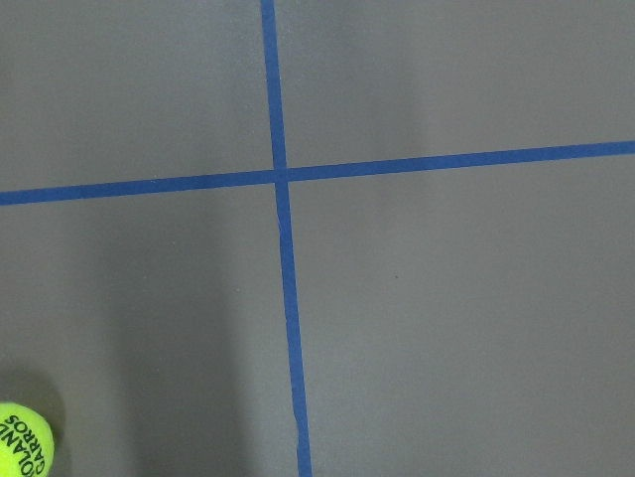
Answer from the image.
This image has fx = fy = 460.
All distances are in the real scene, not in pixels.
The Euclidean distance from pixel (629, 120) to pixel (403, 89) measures 178 mm.
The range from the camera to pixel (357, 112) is 346 mm.
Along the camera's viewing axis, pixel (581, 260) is 354 mm out.
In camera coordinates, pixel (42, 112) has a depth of 338 mm.
